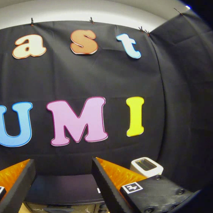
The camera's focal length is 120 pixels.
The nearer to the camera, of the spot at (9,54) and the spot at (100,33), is the spot at (9,54).
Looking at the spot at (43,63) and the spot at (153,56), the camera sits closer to the spot at (43,63).
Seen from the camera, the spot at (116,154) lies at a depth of 78 cm.
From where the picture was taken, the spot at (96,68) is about 77 cm away.
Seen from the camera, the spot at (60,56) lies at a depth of 68 cm.
